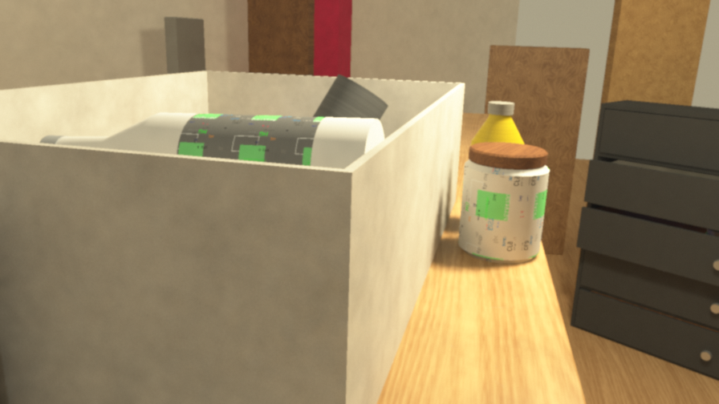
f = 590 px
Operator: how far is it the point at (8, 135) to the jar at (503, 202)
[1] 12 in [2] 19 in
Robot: 2
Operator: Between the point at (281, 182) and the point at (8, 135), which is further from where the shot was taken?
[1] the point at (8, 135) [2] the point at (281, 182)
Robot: 1
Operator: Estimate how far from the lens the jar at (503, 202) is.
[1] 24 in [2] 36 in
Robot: 1
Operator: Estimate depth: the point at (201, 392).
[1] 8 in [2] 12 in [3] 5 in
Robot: 2
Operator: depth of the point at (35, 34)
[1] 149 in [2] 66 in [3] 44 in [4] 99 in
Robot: 4
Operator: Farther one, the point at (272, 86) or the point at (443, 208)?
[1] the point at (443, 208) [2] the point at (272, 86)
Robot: 2
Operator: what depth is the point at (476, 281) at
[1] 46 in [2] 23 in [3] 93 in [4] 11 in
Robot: 2
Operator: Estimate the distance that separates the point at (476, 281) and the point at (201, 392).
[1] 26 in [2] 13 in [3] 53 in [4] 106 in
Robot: 2
